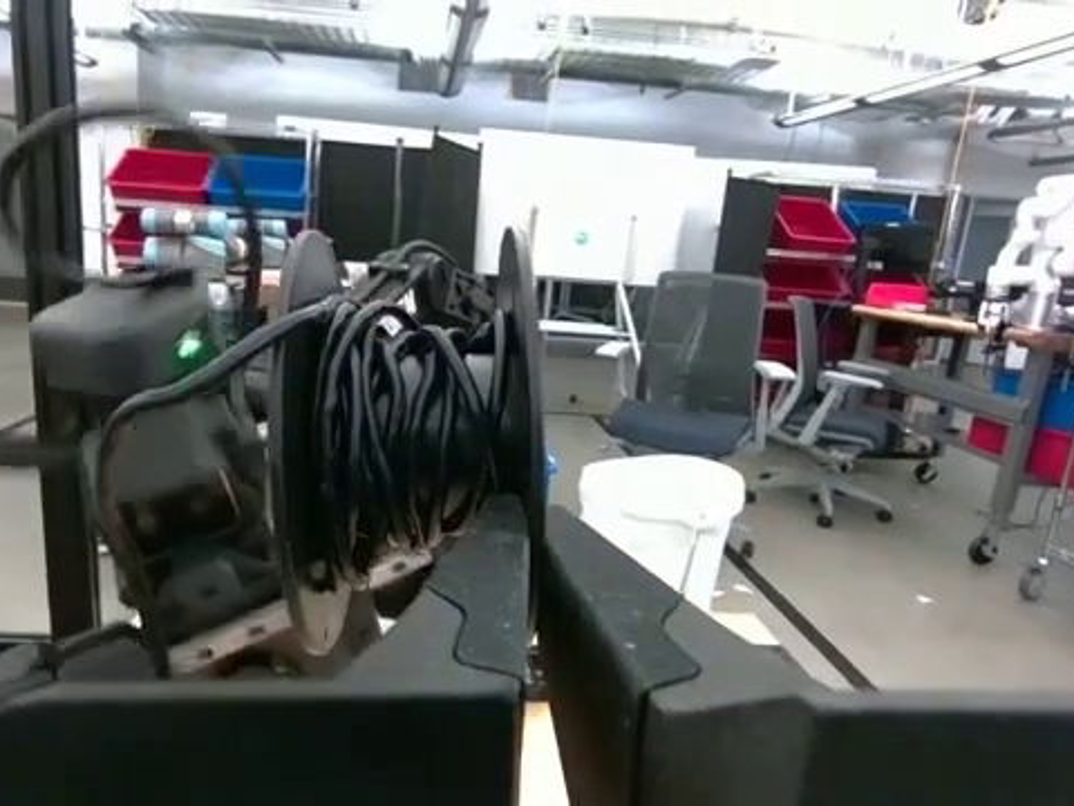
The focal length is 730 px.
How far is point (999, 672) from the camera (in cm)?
220.0
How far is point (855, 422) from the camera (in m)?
3.381
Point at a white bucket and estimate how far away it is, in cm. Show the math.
Location: (665, 502)
Edges: (580, 491), (726, 541)
Span in the image = sqrt((726 - 580)^2 + (541 - 491)^2) = 154 px
Real span: about 42.2 cm
Distance = focal length * real span / span in the image = 730 * 42.2 / 154 = 200.0 cm
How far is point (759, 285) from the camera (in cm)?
285.0
